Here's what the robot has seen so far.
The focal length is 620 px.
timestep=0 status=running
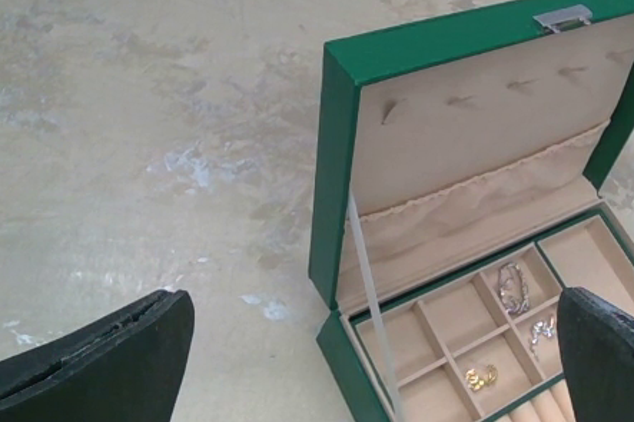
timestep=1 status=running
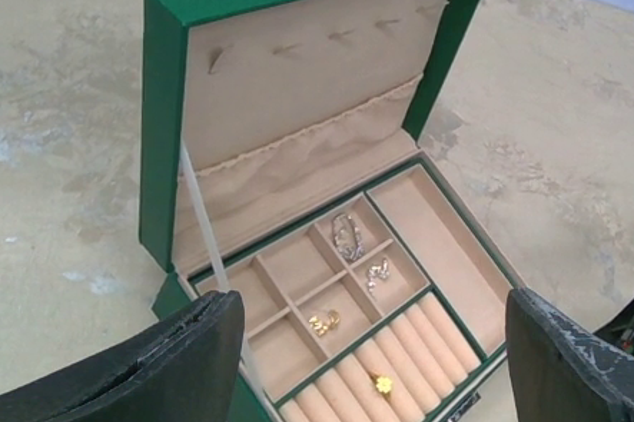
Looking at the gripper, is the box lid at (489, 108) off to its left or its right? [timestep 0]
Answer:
right
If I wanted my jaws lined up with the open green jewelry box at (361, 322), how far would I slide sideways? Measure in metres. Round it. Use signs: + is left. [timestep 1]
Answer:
0.02
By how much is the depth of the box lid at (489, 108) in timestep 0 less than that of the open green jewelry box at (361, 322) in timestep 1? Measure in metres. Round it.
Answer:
0.08
